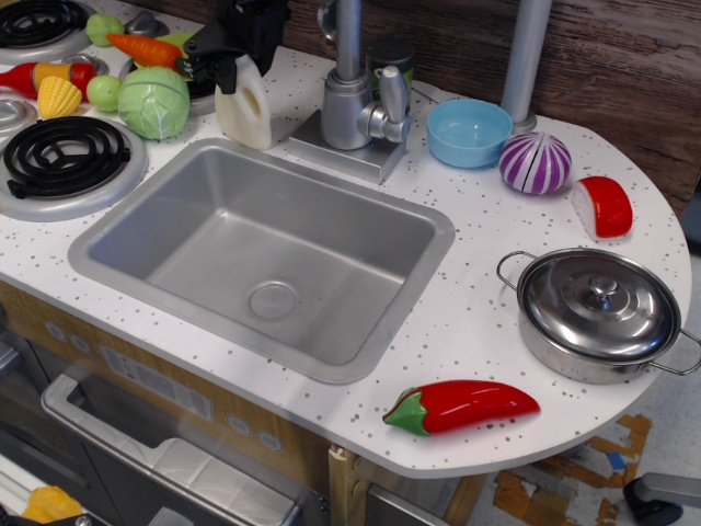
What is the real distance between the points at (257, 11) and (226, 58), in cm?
6.0
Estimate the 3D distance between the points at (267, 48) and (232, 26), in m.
0.030
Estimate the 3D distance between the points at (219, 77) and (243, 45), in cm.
3.8
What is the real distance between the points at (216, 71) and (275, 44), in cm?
5.4
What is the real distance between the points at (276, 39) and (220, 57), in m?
0.046
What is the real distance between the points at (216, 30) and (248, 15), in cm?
4.1
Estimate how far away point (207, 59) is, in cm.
50.5
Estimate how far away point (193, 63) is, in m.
0.499
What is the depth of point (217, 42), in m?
0.491
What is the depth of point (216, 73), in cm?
51.9
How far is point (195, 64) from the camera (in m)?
0.501
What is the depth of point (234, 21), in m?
0.483
